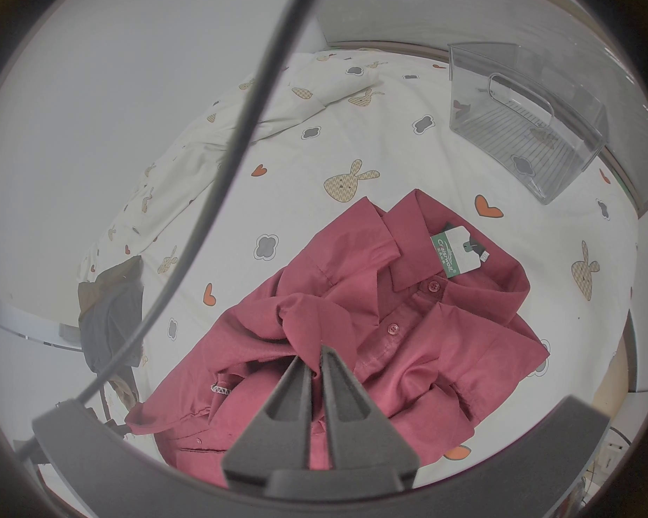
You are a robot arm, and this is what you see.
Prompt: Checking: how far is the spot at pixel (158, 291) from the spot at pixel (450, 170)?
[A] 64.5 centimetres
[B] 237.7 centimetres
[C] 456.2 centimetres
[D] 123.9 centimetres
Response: A

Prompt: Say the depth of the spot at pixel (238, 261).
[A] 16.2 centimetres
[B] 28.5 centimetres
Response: B

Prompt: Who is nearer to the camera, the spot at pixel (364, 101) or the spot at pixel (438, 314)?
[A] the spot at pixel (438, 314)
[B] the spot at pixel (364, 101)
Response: A

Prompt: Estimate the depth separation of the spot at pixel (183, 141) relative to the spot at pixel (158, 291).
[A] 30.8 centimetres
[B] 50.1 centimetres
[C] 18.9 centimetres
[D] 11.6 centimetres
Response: C

